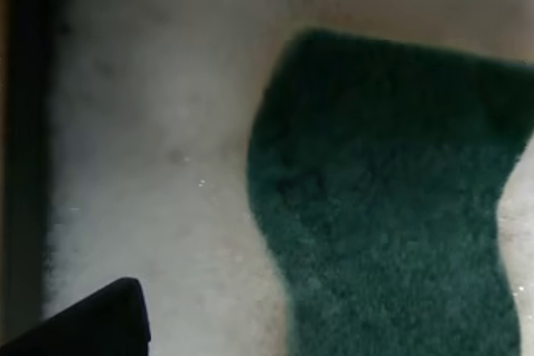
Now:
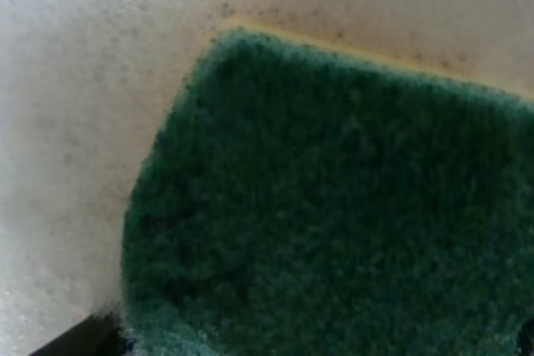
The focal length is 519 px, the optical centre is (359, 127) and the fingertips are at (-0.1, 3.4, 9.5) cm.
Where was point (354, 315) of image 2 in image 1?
[389, 192]
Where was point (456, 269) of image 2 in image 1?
[448, 161]
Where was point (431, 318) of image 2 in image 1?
[436, 193]
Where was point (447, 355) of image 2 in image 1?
[449, 220]
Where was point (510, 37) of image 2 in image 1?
[465, 21]
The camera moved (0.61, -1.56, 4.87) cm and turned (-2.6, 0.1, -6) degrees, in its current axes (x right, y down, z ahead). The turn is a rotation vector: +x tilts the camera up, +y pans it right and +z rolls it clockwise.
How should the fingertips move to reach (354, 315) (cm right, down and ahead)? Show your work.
Match in image 1: (389, 192)
Lens distortion: small
With the camera's turn undone = (389, 192) rotated by (2.6, -0.1, 6) degrees = (382, 171)
Parallax in y = 171 − 315 = -144 px
Pixels from centre = 171 − 127 = 44 px
Depth = (focal length × move down − pixels from centre × move ahead) / parallax = (519 × (-1.56) − 44 × 4.87) / (-144) = (-809.64 − 214.28) / (-144) = -1023.92 / (-144) = 7.1 cm
Right of the camera = (x − centre x) × depth / focal length = (354 − 359) × 7.1 / 519 = -0.1 cm
Down from the camera = (y − centre y) × depth / focal length = (315 − 127) × 7.1 / 519 = 2.6 cm
From the fingertips = (right, down, depth) − fingertips = (-0.1, 2.6, 7.1) − (-0.1, 3.4, 9.5) = (0.0, -0.8, -2.4) cm
Between the fingers? maybe
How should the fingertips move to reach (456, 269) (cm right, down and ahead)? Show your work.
Match in image 1: (448, 161)
Lens distortion: small
With the camera's turn undone = (448, 161) rotated by (2.6, -0.1, 6) degrees = (444, 146)
Parallax in y = 146 − 269 = -123 px
Pixels from centre = 146 − 127 = 19 px
Depth = (focal length × move down − pixels from centre × move ahead) / parallax = (519 × (-1.56) − 19 × 4.87) / (-123) = (-809.64 − 92.53) / (-123) = -902.17 / (-123) = 7.3 cm
Right of the camera = (x − centre x) × depth / focal length = (456 − 359) × 7.3 / 519 = 1.4 cm
Down from the camera = (y − centre y) × depth / focal length = (269 − 127) × 7.3 / 519 = 2.0 cm
From the fingertips = (right, down, depth) − fingertips = (1.4, 2.0, 7.3) − (-0.1, 3.4, 9.5) = (1.5, -1.4, -2.2) cm
Between the fingers? no
